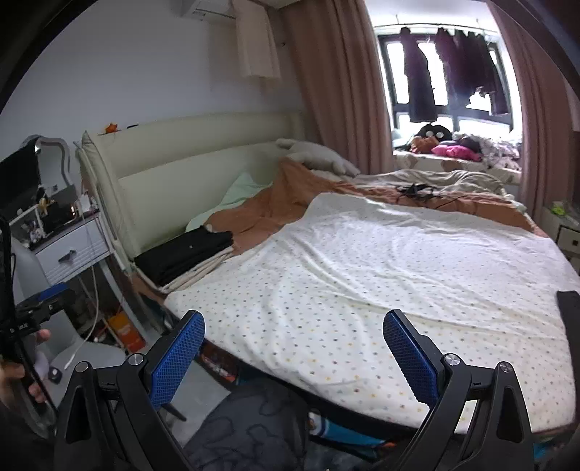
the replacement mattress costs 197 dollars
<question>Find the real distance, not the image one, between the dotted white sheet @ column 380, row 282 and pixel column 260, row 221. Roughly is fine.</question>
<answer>around 63 cm</answer>
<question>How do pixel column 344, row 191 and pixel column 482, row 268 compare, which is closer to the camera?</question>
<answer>pixel column 482, row 268</answer>
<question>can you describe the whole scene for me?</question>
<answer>it's a bedroom with a big bed in the middle and a tall padded headboard along the left side. clothes hang in front of a bright window at the back, and there's a small desk on the left. two blue-padded gripper fingers reach in from the bottom.</answer>
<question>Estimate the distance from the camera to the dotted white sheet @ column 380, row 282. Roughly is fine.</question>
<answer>around 49 cm</answer>
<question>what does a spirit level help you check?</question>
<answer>it shows whether a surface is perfectly horizontal or vertical.</answer>
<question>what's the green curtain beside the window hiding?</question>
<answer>the curtains by the window are a dusty pinkish-brown, not green, and you can't see what's behind them.</answer>
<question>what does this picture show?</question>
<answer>a gripper's view of a messy bedroom with a large unmade bed.</answer>
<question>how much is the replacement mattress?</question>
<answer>197 dollars</answer>
